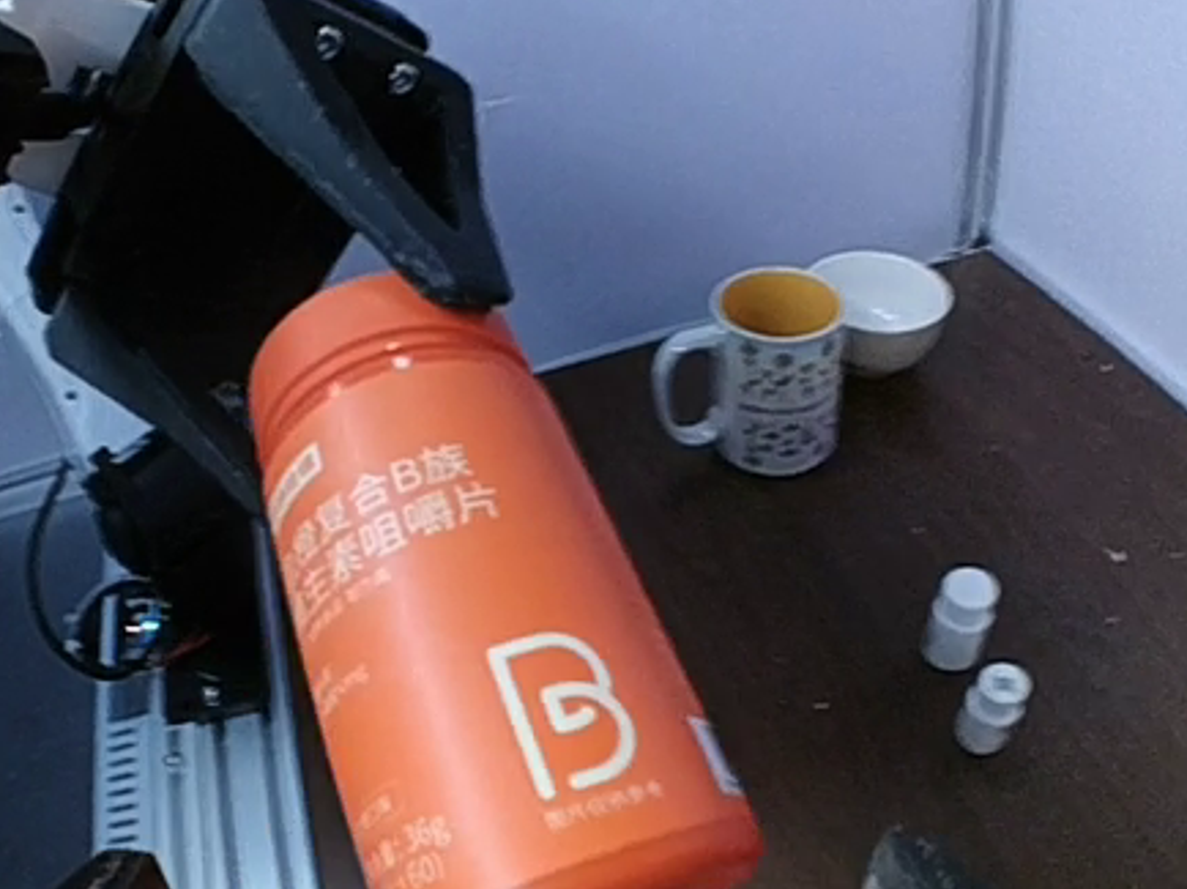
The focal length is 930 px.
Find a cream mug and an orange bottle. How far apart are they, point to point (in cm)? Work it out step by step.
Cream mug: pixel (778, 356), depth ≈ 55.4 cm
Orange bottle: pixel (540, 794), depth ≈ 10.0 cm
Gap in the image plane ≈ 18.2 cm
Depth gap = 55.4 − 10.0 = 45.4 cm
Total distance = √(gap in the image plane² + depth gap²) = √(18.2² + 45.4²) = 48.9 cm
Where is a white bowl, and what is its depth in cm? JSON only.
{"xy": [892, 296], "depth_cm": 68.0}
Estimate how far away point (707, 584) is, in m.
0.561
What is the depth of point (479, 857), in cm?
9.8
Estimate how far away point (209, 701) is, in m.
0.528
